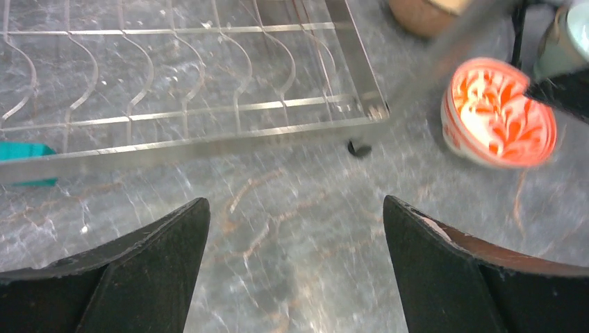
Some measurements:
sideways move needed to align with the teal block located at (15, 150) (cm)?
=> 20.1 cm left.
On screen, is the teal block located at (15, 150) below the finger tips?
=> No.
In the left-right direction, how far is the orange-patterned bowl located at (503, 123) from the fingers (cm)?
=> 21.5 cm right.
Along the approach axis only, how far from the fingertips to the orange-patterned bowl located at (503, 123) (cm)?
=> 14.9 cm.
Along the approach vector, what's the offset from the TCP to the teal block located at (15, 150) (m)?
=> 0.066 m.
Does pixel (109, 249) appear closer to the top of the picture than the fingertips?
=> No.
